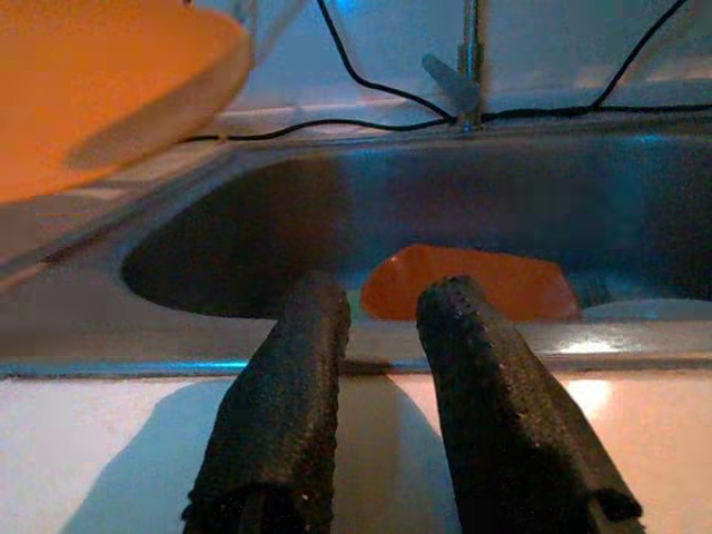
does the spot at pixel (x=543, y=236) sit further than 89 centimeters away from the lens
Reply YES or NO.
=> NO
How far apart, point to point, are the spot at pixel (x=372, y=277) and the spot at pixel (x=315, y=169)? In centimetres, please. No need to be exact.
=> 13
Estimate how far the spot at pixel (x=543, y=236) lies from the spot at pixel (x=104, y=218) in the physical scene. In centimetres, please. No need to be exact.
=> 42
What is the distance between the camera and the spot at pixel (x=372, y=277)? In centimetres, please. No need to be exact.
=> 45
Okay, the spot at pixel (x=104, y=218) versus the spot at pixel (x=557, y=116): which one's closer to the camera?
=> spot at pixel (x=104, y=218)
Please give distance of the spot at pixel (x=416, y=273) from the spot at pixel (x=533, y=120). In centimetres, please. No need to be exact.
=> 24
